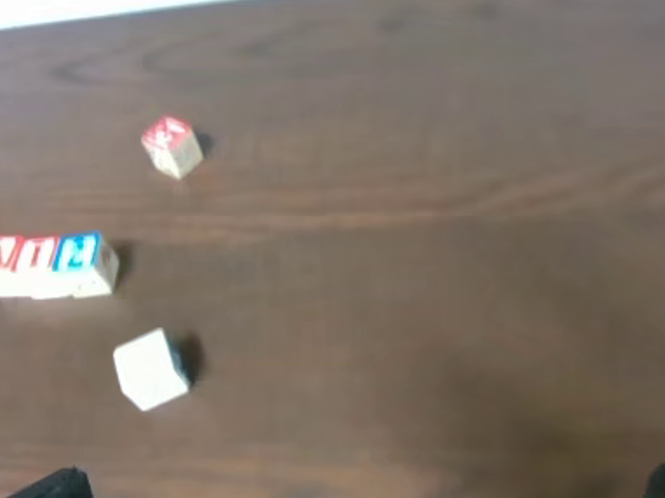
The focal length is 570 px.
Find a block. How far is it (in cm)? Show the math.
Pixel: (147, 357)
Edges: (136, 340), (163, 400)
Size in the image = √((163 - 136)² + (400 - 340)²) = 66 px
Actual size ≈ 3.9 cm
Depth = focal length · actual size / size in the image = 570 · 3.9 / 66 = 33.7 cm
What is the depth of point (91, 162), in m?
0.473
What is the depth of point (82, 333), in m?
0.377
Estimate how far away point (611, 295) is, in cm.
35.0
